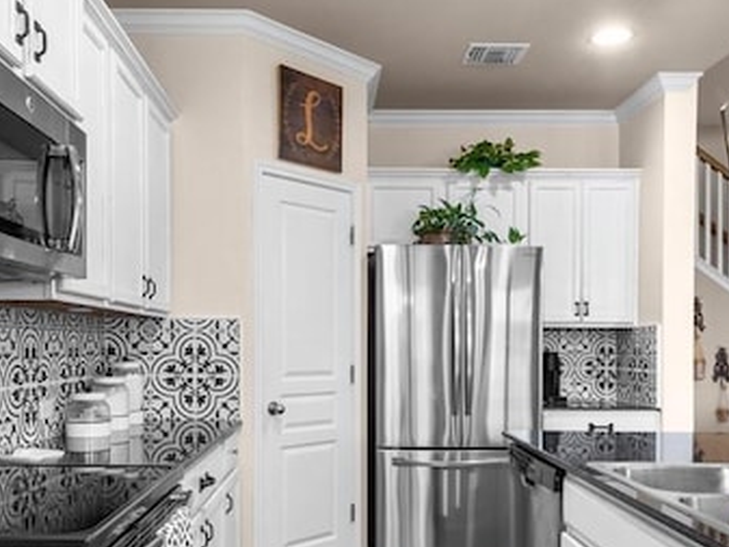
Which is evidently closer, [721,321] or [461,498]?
[461,498]

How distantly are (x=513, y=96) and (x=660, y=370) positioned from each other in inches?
74.1

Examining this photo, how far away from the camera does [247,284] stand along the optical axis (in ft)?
11.8

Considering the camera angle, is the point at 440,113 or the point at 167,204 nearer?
the point at 167,204

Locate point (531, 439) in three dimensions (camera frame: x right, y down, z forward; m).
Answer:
(0.62, 0.62, 2.82)

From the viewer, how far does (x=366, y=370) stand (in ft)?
13.8

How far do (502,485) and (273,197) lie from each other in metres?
1.99

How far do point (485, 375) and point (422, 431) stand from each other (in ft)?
1.53

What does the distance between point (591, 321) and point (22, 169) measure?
3.84 m

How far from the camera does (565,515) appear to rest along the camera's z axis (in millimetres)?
2321

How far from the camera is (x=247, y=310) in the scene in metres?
3.59

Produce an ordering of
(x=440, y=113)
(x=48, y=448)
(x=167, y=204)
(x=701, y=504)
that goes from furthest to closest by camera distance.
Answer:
(x=440, y=113) > (x=167, y=204) > (x=48, y=448) > (x=701, y=504)

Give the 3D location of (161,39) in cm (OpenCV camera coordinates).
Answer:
(-97, -110, 372)

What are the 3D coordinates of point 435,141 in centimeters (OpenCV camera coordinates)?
(47, -86, 516)

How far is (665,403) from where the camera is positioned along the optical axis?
4.51 m

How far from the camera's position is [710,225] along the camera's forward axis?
5846mm

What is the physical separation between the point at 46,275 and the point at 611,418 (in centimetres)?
348

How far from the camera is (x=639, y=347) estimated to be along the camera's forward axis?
15.7 ft

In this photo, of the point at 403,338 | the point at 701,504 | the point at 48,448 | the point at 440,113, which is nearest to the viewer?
the point at 701,504

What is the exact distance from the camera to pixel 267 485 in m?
3.58

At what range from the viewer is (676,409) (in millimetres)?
4516

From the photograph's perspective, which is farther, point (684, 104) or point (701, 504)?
point (684, 104)

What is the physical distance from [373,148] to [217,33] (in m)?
1.65
